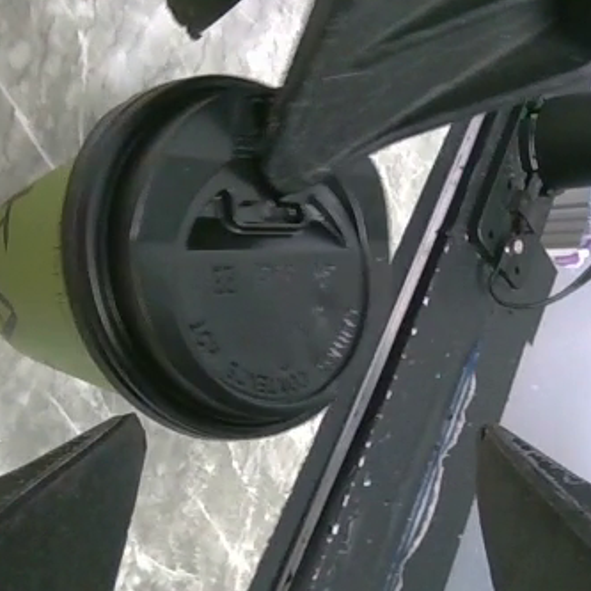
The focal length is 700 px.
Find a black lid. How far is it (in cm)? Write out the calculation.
Location: (235, 297)
Edge pixels: (231, 79), (246, 435)
Size in pixels = √((246 − 231)² + (435 − 79)²) = 356 px
Physical size ≈ 8.3 cm
Depth = focal length × physical size ÷ size in pixels = 700 × 8.3 ÷ 356 = 16.3 cm
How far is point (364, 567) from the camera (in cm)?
38.6
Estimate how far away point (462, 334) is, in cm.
43.8
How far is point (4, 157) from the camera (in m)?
0.238
